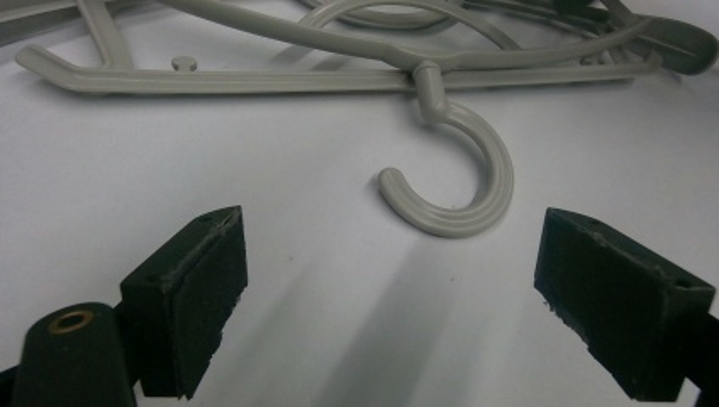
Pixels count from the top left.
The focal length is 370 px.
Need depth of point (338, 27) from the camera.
Around 8.4 inches.

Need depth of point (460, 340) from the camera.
Around 5.1 inches.

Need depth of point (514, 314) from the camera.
Around 5.5 inches.

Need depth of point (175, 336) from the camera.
Around 2.5 inches.

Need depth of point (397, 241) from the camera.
Around 5.7 inches.

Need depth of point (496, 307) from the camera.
Around 5.5 inches.

